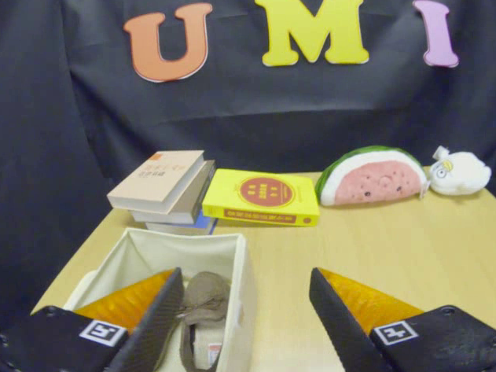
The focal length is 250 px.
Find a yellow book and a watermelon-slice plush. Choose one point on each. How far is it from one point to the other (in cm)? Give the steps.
Yellow book: pixel (261, 197), depth: about 57.8 cm
Watermelon-slice plush: pixel (371, 178), depth: about 55.8 cm
Difference across the image: about 26.6 cm
Depth difference = 57.8 - 55.8 = 2.0 cm
Total distance = sqrt(difference across the image^2 + depth difference^2) = sqrt(26.6^2 + 2.0^2) = 26.7 cm
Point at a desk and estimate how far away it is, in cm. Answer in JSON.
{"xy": [413, 245], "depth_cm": 43.2}
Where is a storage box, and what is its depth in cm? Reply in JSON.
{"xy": [236, 300], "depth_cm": 22.2}
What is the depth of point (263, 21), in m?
0.711
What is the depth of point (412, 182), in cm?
54.7
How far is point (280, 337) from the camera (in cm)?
28.8
